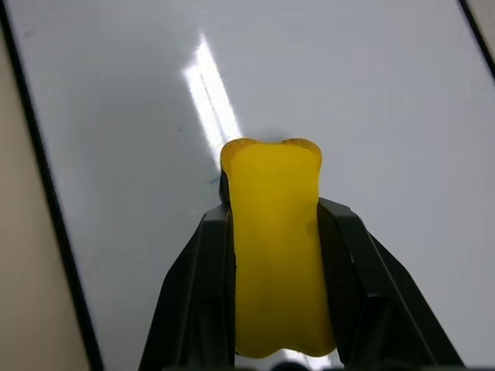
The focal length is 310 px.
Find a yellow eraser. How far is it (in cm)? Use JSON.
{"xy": [275, 255], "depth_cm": 8.4}
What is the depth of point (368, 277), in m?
0.063
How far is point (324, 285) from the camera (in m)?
0.082
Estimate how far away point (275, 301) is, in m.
0.080
